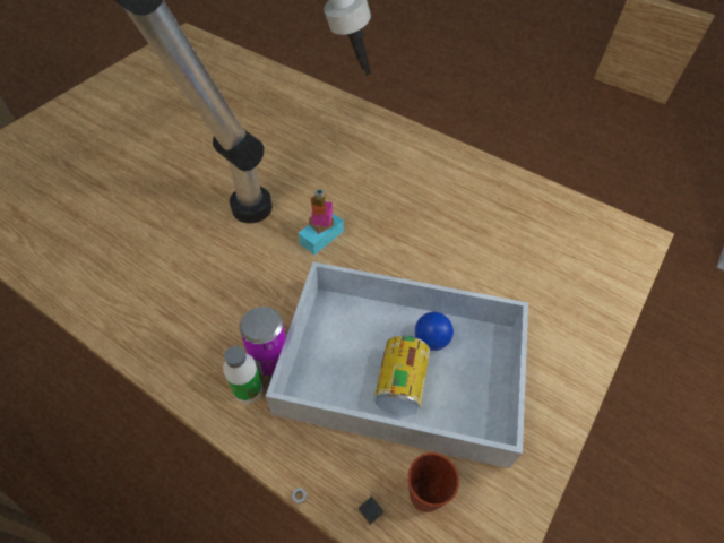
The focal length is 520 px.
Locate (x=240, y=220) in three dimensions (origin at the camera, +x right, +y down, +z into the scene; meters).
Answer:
(-0.251, -0.106, 1.076)

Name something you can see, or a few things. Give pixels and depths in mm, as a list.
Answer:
- can (402, 376): 803 mm
- cup (432, 482): 781 mm
- bottle (242, 375): 778 mm

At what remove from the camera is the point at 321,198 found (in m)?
0.96

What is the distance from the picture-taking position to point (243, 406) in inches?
33.45

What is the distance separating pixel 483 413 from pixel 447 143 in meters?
0.67

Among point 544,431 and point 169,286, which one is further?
point 169,286

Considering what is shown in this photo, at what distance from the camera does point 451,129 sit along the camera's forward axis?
252.4 cm

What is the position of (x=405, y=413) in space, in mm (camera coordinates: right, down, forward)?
(69, 224, 826)

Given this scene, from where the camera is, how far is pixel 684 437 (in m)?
1.65

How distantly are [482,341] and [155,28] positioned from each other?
2.302 ft

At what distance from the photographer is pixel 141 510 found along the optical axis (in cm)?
149.3

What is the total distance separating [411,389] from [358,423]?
0.312ft

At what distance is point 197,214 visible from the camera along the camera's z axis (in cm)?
109.6

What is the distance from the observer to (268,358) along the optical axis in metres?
0.83

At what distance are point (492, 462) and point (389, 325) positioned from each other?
28.5 cm

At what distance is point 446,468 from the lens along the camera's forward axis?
0.73 metres

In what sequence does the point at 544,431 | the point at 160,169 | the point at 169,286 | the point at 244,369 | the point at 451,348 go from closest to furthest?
the point at 244,369 → the point at 544,431 → the point at 451,348 → the point at 169,286 → the point at 160,169
